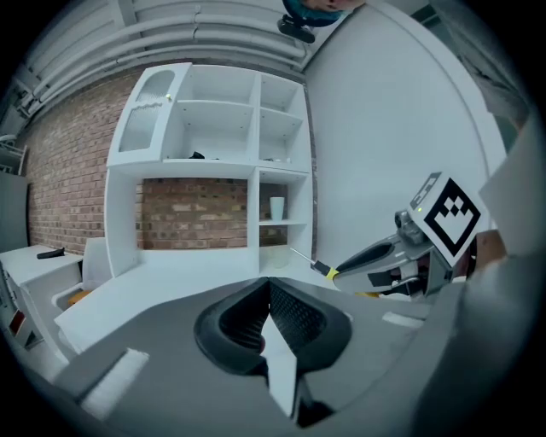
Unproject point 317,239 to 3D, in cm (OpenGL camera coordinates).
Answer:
(41.5, -18.6, -109.8)

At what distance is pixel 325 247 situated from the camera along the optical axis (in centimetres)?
101.1

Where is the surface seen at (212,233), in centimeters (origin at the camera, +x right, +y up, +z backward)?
(-38.6, -9.8, -79.9)

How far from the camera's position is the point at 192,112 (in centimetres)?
50.4

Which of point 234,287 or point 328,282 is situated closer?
point 234,287

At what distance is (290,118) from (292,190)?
0.436 metres

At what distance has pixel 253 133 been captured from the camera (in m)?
0.541

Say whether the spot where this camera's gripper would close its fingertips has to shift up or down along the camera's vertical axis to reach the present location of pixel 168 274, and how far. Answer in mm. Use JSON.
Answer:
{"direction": "down", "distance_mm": 225}

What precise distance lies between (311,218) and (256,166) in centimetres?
38.4

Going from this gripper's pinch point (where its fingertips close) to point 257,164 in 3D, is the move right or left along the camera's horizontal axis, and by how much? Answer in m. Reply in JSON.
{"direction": "left", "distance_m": 0.069}

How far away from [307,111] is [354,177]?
883mm

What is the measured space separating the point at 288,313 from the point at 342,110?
126.1 centimetres

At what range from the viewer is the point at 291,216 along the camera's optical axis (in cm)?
83.3

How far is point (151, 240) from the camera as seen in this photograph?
65.7 centimetres

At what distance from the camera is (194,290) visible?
0.425 meters

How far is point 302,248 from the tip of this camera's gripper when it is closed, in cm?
63.5

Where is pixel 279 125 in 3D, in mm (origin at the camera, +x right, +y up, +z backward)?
(52, 573, -687)

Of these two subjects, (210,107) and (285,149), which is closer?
(210,107)

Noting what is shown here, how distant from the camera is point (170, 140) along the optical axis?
45.6cm

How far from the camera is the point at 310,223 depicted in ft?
2.188

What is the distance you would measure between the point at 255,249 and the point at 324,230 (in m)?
0.685

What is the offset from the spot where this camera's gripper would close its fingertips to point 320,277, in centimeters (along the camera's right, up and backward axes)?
(22.5, -22.7, -44.7)

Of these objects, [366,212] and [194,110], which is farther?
[366,212]

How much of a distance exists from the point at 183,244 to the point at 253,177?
2.033 ft

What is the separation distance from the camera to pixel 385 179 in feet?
1.892

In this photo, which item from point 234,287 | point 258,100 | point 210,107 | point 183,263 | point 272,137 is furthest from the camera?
point 272,137

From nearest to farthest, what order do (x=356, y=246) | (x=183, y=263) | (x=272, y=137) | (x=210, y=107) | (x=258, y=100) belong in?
(x=210, y=107) → (x=258, y=100) → (x=183, y=263) → (x=356, y=246) → (x=272, y=137)
